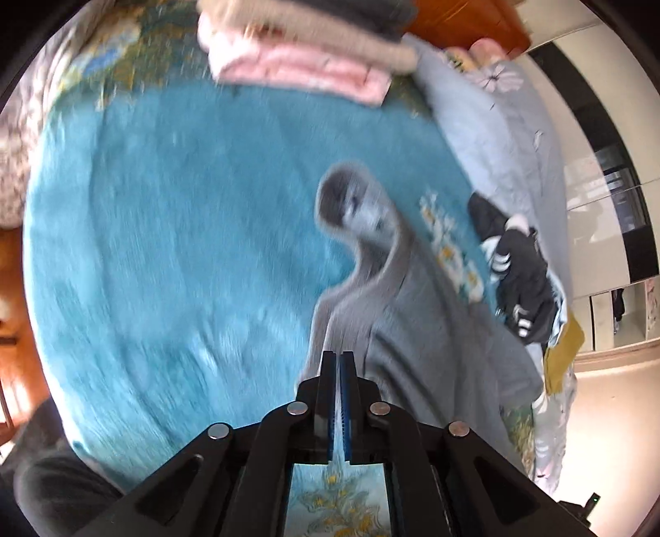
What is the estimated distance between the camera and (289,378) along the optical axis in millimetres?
200

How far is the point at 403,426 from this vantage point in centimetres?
6.7

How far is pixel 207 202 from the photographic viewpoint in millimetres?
186

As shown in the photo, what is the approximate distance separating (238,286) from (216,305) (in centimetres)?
2.3

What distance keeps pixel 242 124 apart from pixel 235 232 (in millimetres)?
128

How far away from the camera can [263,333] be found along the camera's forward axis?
19.7 centimetres

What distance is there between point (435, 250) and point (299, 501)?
347 mm

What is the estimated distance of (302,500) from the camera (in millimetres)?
168

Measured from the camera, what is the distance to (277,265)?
21.3cm

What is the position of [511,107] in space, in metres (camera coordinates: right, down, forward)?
(0.608, -0.623, 0.530)

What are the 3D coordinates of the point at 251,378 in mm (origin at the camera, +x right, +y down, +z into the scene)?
(-65, 69, 186)

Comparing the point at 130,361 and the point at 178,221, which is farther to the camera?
the point at 178,221

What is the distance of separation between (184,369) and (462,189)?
0.540 meters

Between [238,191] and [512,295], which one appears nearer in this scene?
[238,191]

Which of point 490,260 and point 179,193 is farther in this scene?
point 490,260

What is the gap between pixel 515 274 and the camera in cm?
37.9

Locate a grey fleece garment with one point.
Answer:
(396, 314)

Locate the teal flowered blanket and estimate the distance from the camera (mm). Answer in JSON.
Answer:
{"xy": [186, 227], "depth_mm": 173}

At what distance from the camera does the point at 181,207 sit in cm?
17.2
